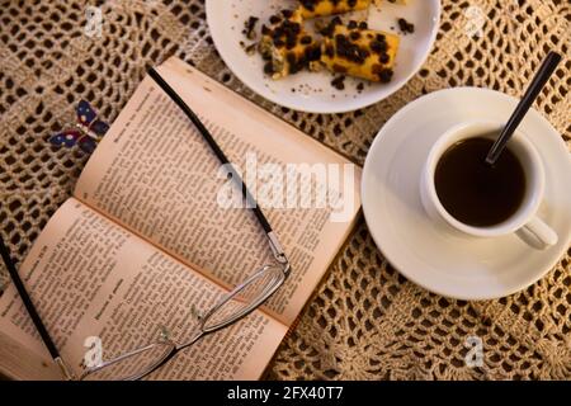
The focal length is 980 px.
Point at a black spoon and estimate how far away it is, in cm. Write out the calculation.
Position in the image: (524, 105)
Edges: (487, 163), (556, 52)
Size in the image = sqrt((556 - 487)^2 + (163 - 52)^2) = 131 px
True size ≈ 6.6 cm
Depth = focal length * true size / size in the image = 980 * 6.6 / 131 = 49.4 cm
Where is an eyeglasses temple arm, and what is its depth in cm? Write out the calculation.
Position in the image: (227, 164)
Edges: (151, 67), (288, 270)
Size in the image = sqrt((288 - 151)^2 + (270 - 67)^2) = 245 px
True size ≈ 14.0 cm
Depth = focal length * true size / size in the image = 980 * 14.0 / 245 = 56.0 cm
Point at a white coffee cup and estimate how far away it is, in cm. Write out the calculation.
Position in the image: (531, 189)
Edges: (432, 147), (556, 234)
Size in the image = sqrt((556 - 432)^2 + (234 - 147)^2) = 151 px
True size ≈ 8.1 cm
Depth = focal length * true size / size in the image = 980 * 8.1 / 151 = 52.6 cm
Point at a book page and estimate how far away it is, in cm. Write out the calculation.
Position in the image: (199, 190)
Edges: (108, 132), (341, 241)
Size in the image = sqrt((341 - 108)^2 + (241 - 132)^2) = 257 px
True size ≈ 15.2 cm
Depth = focal length * true size / size in the image = 980 * 15.2 / 257 = 58.0 cm
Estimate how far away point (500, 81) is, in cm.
59.2
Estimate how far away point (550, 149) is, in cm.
56.1
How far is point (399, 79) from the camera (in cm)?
58.2
